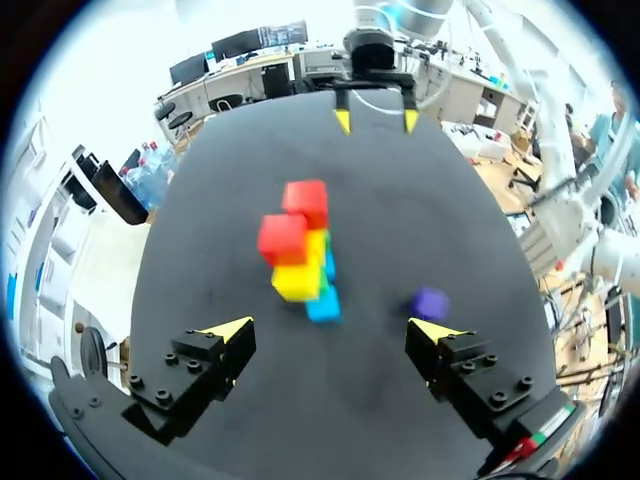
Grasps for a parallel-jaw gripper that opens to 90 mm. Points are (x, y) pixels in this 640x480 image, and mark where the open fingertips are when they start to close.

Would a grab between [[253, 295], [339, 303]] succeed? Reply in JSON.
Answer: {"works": false, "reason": "misses"}

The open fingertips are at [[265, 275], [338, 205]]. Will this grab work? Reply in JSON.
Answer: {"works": true}

